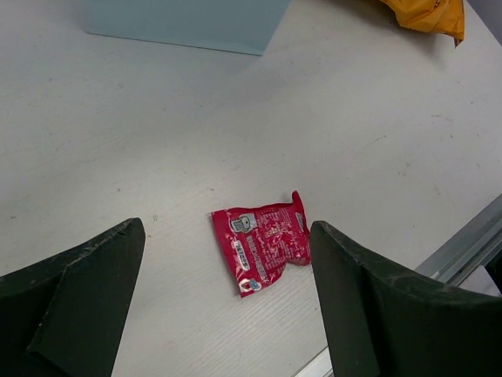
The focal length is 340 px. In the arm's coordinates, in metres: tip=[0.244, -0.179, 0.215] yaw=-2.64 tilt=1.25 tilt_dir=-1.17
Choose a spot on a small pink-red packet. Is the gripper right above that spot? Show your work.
Small pink-red packet: at (261, 247)
Where the gripper would land: (173, 274)
Offset right in the picture ≈ 0.085 m
Offset up in the picture ≈ 0.029 m
Picture right, in the arm's axes = (cos(yaw), sin(yaw)) = (cos(-2.64), sin(-2.64)) = (-0.877, -0.481)
Picture up, in the arm's axes = (-sin(yaw), cos(yaw)) = (0.481, -0.877)
Move = offset right × picture right + offset up × picture up = 0.085 × (-0.877, -0.481) + 0.029 × (0.481, -0.877) = (-0.061, -0.066) m
Goal = tip + move = (0.244, -0.179) + (-0.061, -0.066) = (0.183, -0.245) m
Distance to move = √((-0.061)² + (-0.066)²) = 0.090 m
Lined up (within 0.02 m)? 0.090 ≥ 0.02, so no
